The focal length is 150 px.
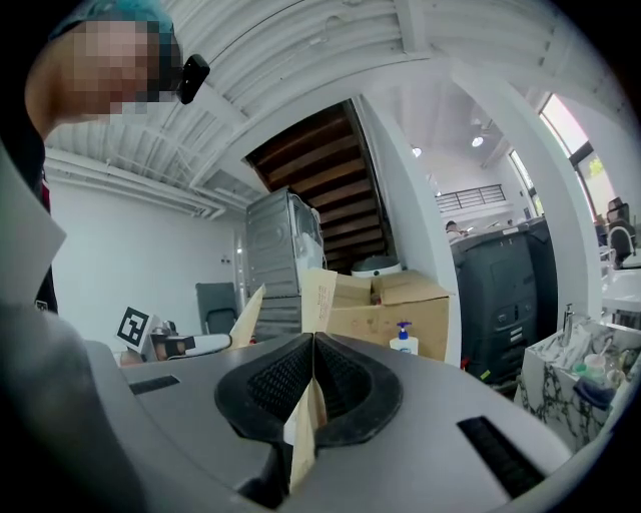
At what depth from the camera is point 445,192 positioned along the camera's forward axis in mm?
4961

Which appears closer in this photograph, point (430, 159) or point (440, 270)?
point (440, 270)

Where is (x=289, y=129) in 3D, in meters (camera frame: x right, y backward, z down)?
(-0.323, -1.354, -1.381)

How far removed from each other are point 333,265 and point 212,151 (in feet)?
7.986

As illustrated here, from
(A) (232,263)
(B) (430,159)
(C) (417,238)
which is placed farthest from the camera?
(B) (430,159)

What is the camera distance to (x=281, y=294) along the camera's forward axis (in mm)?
1027

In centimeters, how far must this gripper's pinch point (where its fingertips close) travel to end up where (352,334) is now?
53.1

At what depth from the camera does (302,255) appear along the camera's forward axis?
3.625 ft

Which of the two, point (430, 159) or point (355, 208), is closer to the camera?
point (355, 208)

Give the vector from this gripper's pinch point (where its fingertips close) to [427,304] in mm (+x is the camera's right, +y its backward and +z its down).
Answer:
(366, -324, 107)

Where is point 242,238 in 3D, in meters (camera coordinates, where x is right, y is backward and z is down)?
(-1.482, -2.735, -0.333)

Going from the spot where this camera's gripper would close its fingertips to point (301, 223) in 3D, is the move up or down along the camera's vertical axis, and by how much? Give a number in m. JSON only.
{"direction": "up", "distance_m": 0.309}

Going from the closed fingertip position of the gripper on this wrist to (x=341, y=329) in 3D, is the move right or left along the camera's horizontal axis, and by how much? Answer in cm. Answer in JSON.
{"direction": "right", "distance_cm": 9.4}

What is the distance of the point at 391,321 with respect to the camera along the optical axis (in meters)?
0.483

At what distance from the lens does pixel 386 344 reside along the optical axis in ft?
1.607

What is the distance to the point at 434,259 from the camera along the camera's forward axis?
0.630 meters

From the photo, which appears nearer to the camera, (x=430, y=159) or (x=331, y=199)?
(x=331, y=199)

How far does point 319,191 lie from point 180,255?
213.3 centimetres

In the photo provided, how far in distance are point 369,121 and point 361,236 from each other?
1537mm

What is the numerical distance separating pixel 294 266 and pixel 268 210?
0.505m

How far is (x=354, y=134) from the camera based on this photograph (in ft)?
4.242

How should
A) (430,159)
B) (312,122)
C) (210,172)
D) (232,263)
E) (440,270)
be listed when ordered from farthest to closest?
1. (430,159)
2. (232,263)
3. (210,172)
4. (312,122)
5. (440,270)

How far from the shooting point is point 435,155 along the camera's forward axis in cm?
398.7

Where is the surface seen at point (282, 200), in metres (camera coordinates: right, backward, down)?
(-0.278, -1.096, -0.421)

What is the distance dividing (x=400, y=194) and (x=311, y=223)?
77.6 centimetres

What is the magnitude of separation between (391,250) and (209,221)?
3034 millimetres

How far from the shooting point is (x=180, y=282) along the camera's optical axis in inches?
63.47
